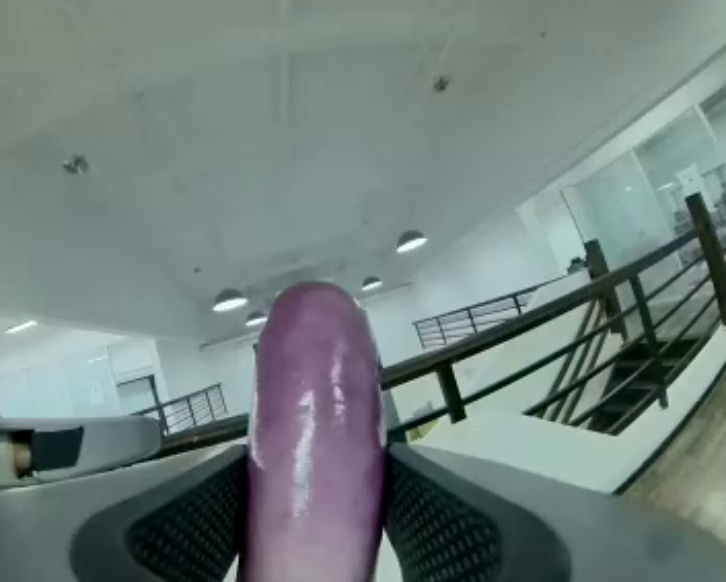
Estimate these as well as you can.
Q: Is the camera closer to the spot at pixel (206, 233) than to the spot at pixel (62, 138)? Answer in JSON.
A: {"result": false}
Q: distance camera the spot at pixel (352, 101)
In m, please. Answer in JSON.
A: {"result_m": 3.23}
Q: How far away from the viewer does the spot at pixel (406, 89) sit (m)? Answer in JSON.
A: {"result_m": 3.30}
